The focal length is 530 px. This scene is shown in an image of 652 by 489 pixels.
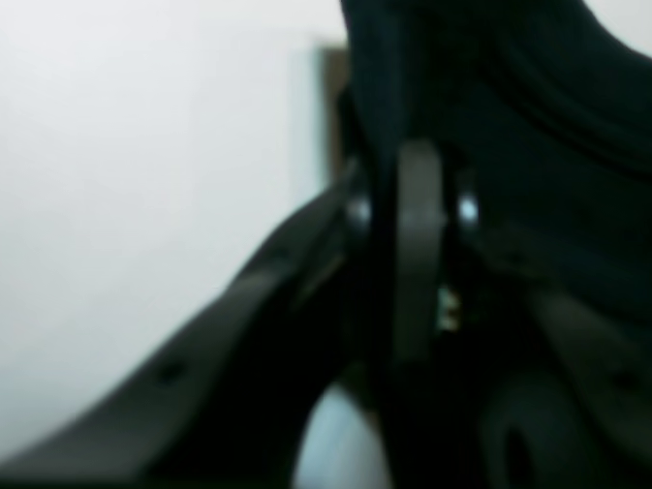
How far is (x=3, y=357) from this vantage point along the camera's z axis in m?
0.10

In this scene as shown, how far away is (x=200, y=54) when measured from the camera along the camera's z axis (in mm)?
112

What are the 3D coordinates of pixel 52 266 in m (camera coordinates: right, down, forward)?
(-0.049, 0.004, 0.103)

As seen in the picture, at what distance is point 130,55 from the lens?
108mm

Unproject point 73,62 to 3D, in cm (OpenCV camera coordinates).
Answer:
(-4.7, -3.5, 10.4)

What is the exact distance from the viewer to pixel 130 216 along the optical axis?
0.11m

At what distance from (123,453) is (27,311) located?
57mm

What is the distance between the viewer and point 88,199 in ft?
0.34

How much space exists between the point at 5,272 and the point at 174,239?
0.03 metres

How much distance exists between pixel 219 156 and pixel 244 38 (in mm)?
27

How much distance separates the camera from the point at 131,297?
0.11 m

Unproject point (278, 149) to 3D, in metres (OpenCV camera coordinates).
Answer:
(-0.010, -0.021, 0.117)

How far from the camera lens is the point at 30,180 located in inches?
4.00

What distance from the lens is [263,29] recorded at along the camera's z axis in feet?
0.38

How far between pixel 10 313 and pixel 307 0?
3.44 inches

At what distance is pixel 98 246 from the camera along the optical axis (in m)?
0.11
